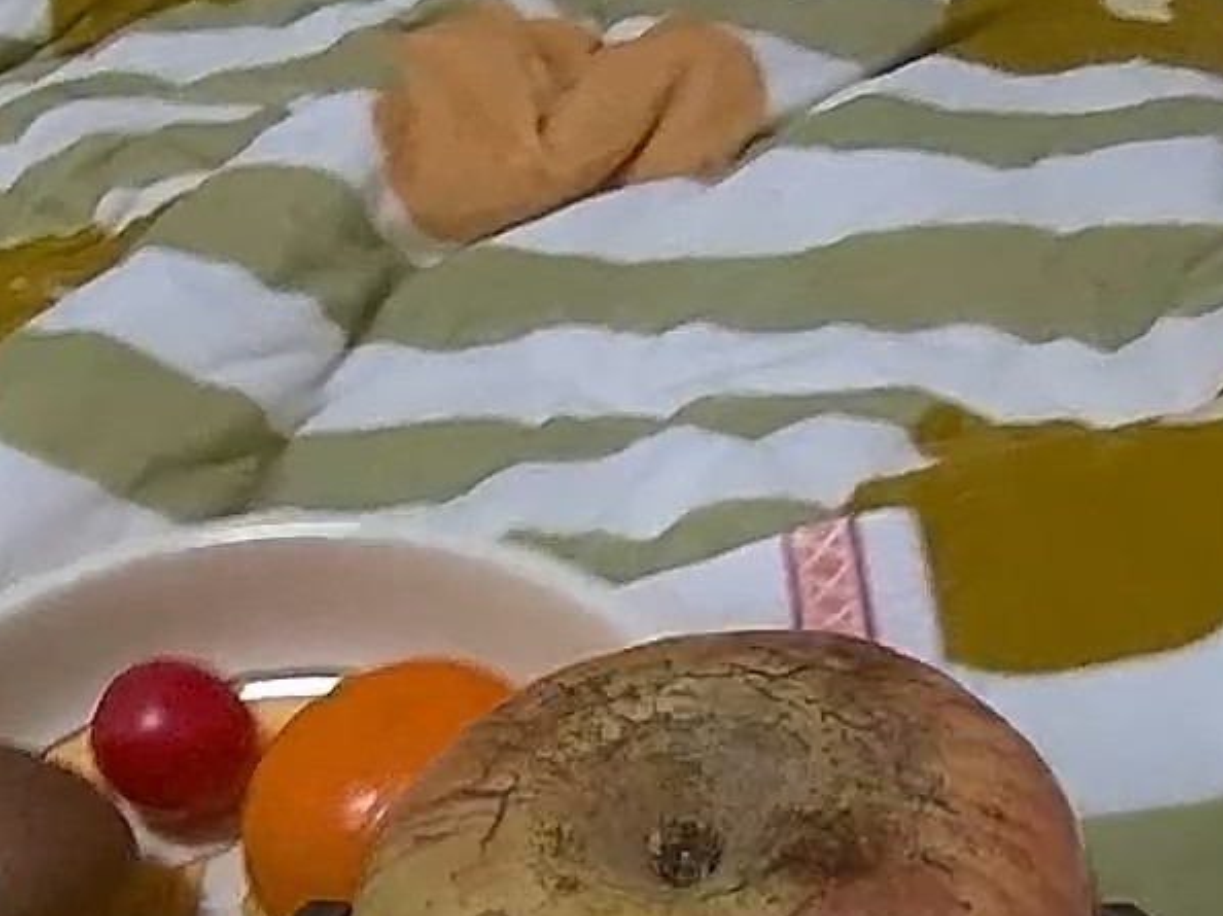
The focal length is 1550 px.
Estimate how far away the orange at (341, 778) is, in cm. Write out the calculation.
Real span: about 5.1 cm
Edge pixels: (251, 895), (434, 659)
Apparent span = sqrt((434 - 251)^2 + (895 - 659)^2) = 299 px
Distance from the camera = focal length * real span / apparent span = 1550 * 5.1 / 299 = 26.4 cm
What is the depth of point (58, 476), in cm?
60.1
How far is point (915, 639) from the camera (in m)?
0.326
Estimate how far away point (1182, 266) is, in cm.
70.5
